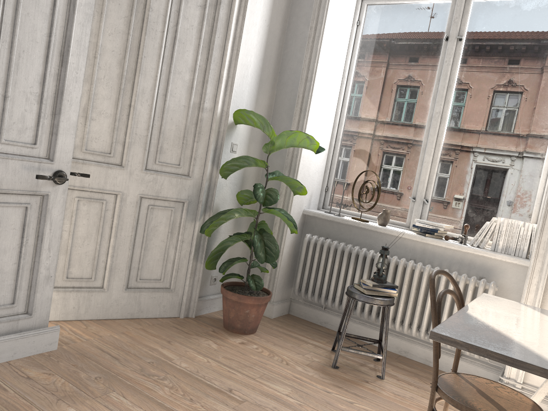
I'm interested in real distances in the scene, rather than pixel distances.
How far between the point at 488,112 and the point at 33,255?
3.26 metres

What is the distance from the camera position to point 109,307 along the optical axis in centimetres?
331

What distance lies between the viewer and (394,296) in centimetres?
325

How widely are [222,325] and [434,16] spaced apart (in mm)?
2988

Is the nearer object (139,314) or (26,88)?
(26,88)

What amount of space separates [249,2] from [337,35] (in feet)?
2.81

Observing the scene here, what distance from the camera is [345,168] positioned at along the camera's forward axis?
4242 mm

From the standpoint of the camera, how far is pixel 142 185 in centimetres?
329

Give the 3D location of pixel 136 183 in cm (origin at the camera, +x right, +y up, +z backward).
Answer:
(-95, 18, -326)

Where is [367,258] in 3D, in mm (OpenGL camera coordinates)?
(724, -375, -3660)

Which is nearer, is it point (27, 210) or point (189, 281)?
point (27, 210)

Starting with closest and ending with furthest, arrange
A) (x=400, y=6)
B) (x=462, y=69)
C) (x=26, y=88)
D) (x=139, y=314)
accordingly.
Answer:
(x=26, y=88) < (x=139, y=314) < (x=462, y=69) < (x=400, y=6)

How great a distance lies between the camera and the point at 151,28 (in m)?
3.14

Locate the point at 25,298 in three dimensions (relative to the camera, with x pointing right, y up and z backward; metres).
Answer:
(-1.35, -0.48, -2.58)

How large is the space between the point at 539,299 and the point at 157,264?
2553mm

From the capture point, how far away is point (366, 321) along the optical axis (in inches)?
151

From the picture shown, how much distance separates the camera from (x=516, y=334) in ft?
6.00

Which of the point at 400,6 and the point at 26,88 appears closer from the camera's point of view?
the point at 26,88

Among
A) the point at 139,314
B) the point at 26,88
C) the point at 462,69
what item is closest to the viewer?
the point at 26,88

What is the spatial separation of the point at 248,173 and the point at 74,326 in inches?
69.0

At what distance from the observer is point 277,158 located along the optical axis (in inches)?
159

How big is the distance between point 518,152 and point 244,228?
7.25ft

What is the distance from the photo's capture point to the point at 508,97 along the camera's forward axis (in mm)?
3540
